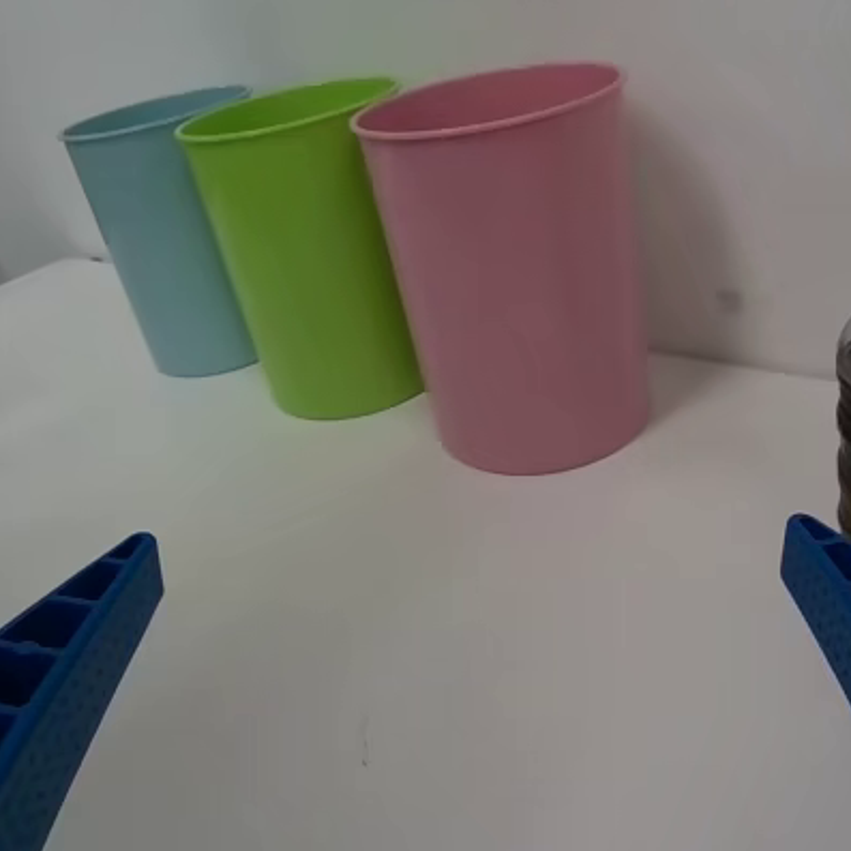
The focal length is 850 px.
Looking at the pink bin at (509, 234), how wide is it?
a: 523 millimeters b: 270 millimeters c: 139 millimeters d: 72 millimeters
c
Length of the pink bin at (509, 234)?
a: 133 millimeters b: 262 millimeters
b
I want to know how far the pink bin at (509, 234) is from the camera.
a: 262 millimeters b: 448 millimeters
b
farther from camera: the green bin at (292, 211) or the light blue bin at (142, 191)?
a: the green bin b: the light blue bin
b
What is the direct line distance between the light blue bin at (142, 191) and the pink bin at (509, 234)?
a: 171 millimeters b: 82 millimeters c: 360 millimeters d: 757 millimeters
c
